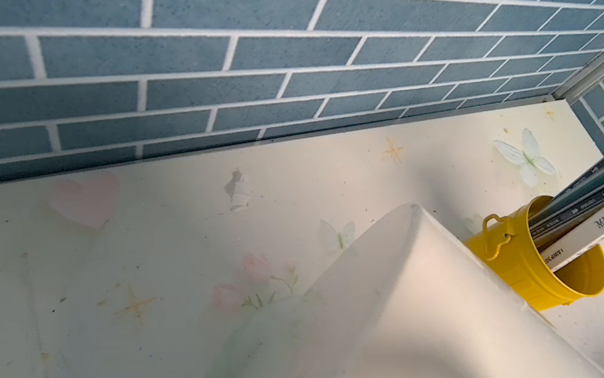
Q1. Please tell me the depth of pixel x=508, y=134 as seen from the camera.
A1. Approximately 597mm.

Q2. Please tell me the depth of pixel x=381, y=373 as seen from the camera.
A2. Approximately 96mm.

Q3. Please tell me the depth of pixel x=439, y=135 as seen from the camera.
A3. Approximately 533mm.

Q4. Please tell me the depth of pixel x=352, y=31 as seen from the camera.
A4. Approximately 346mm.

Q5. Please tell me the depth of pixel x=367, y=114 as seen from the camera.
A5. Approximately 499mm.

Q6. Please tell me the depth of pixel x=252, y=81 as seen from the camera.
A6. Approximately 352mm.

